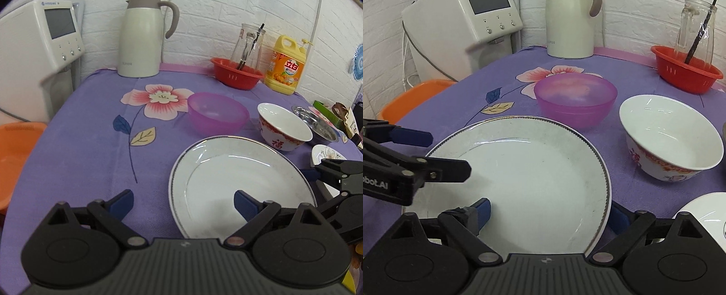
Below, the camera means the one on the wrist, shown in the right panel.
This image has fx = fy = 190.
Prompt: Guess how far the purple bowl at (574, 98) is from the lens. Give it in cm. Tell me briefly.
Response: About 26.5 centimeters from the camera.

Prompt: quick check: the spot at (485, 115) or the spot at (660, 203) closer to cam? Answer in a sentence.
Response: It's the spot at (660, 203).

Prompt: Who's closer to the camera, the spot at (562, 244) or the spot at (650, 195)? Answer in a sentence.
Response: The nearer one is the spot at (562, 244).

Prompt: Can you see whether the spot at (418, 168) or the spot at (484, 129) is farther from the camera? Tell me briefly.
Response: Looks like the spot at (484, 129).

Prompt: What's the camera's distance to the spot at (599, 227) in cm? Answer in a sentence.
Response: I'd estimate 10.4 centimeters.

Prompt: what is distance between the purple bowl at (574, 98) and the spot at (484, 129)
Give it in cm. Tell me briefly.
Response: roughly 13.8 centimeters

